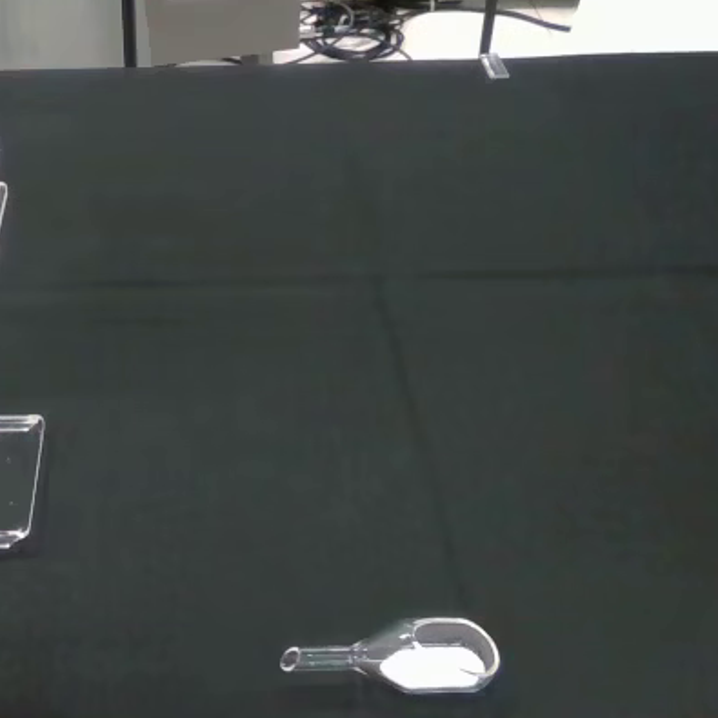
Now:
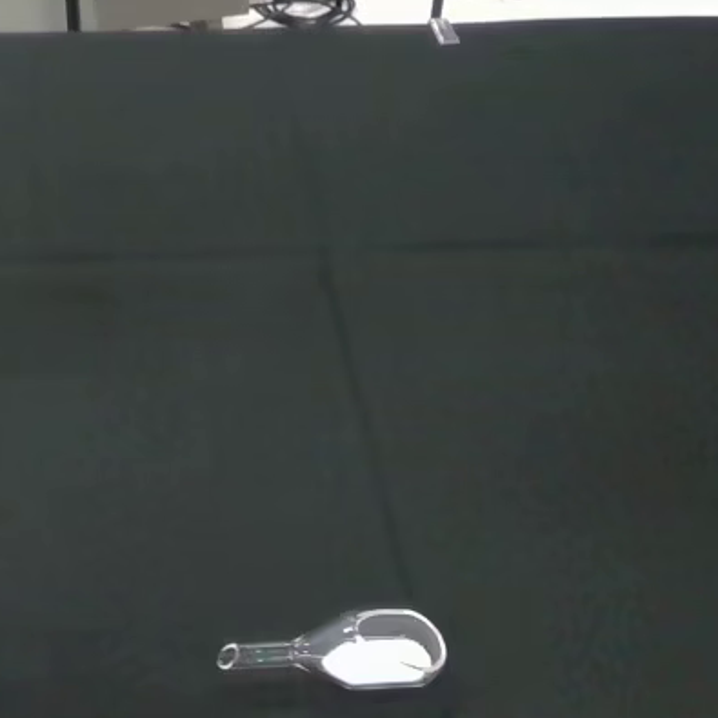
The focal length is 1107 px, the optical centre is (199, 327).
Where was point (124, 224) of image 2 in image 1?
[186, 250]
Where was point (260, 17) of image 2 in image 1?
[310, 51]
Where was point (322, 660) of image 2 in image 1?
[380, 665]
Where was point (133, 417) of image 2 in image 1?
[197, 433]
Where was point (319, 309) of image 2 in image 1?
[374, 333]
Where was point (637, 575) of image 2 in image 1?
[686, 590]
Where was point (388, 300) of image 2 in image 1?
[441, 324]
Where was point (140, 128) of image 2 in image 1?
[201, 159]
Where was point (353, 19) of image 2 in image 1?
[402, 52]
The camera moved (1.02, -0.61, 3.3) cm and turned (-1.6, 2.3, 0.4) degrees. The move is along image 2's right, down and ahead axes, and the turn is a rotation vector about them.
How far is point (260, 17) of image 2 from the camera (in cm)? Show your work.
In image 1: (310, 51)
Lens distortion: small
Corrected for the turn = (310, 51) rotated by (1.6, -2.3, -0.4) degrees = (264, 18)
Shift in x = 264 − 260 = 4 px, too small to triangulate
Estimated depth ≈ 283.4 cm
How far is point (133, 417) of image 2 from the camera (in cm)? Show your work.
In image 1: (197, 433)
Lens distortion: small
Corrected for the turn = (197, 433) rotated by (1.6, -2.3, -0.4) degrees = (153, 402)
Shift in x = 153 − 133 = 20 px
Pixels from centre = 153 − 199 = -46 px
Depth = (focal length × move right − pixels from centre × move ahead) ÷ shift = (1107 × 1.02 − (-46) × 3.3) ÷ 20 = (1129.14 − (-151.8)) ÷ 20 = 1280.94 ÷ 20 = 64.0 cm
